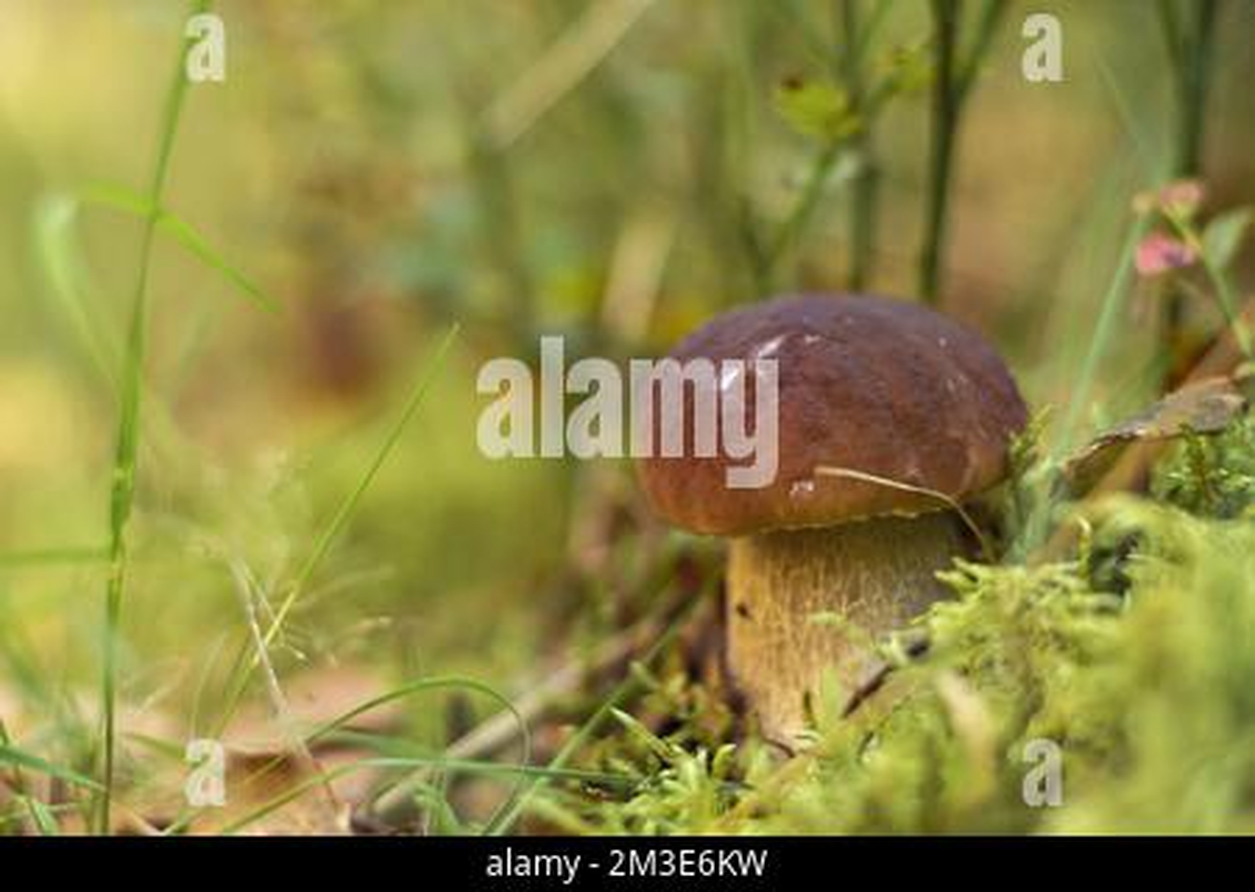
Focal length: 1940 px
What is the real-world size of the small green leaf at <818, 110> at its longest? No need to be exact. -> I make the small green leaf at <818, 110> about 2 cm.
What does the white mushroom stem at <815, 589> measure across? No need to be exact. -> Best guess: 4 cm.
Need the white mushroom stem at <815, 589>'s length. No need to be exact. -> It's 6 cm long.
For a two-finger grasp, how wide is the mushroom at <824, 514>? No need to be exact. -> Just about 9 cm.
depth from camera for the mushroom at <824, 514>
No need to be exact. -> 38 cm.
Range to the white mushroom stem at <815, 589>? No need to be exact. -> 41 cm from the camera.
